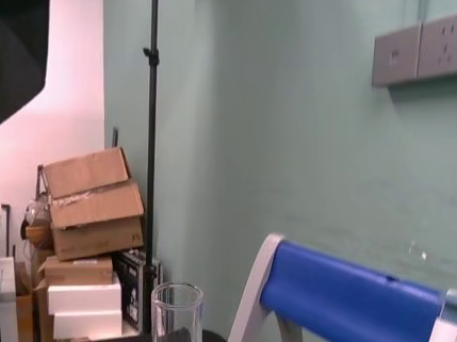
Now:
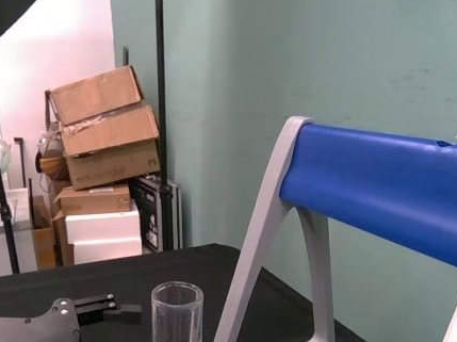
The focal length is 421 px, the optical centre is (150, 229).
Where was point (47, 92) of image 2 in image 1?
[40, 166]
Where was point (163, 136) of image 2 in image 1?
[149, 218]
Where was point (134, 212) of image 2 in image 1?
[116, 285]
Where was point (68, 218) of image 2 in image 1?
[51, 289]
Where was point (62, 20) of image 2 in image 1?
[57, 100]
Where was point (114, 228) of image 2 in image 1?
[96, 300]
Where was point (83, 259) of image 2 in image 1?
[63, 330]
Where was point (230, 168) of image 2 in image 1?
[211, 250]
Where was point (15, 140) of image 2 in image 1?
[2, 206]
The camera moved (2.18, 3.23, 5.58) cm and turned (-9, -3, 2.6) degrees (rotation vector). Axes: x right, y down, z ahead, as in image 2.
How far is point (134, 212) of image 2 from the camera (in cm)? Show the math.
In image 1: (116, 285)
Lens distortion: small
Corrected for the turn = (116, 285) rotated by (9, 3, -2.6) degrees = (139, 219)
Disparity in y = 219 - 212 = 7 px, too small to triangulate
Depth by eye: about 175.9 cm
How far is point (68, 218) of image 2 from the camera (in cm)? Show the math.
In image 1: (51, 289)
Lens distortion: small
Corrected for the turn = (51, 289) rotated by (9, 3, -2.6) degrees = (76, 226)
Disparity in x = 76 - 68 = 8 px, too small to triangulate
Depth by eye: about 172.5 cm
